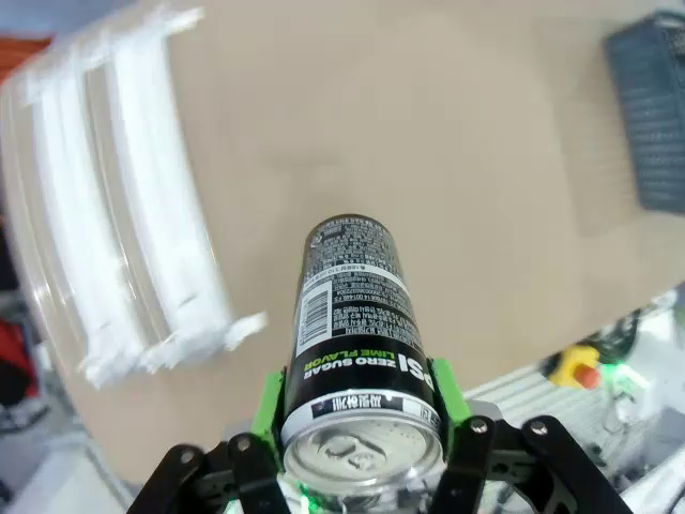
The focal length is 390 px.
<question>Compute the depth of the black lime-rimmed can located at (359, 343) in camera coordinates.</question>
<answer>~4.8 inches</answer>
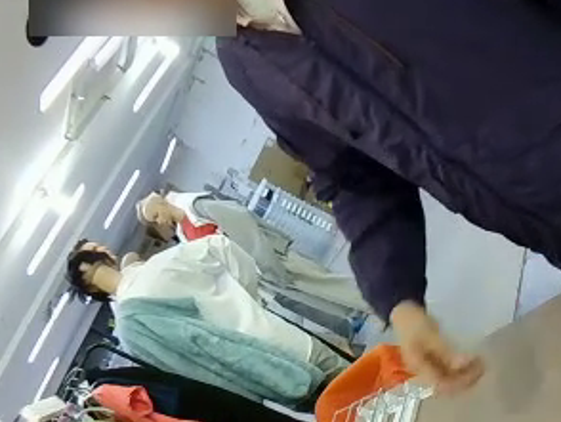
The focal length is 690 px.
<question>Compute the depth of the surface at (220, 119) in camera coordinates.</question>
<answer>~196.6 inches</answer>
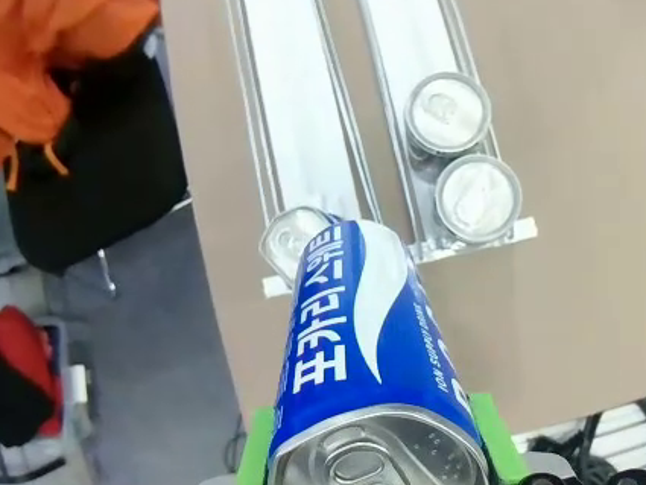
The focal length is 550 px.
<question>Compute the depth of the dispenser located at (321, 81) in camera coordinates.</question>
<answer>~19.7 inches</answer>
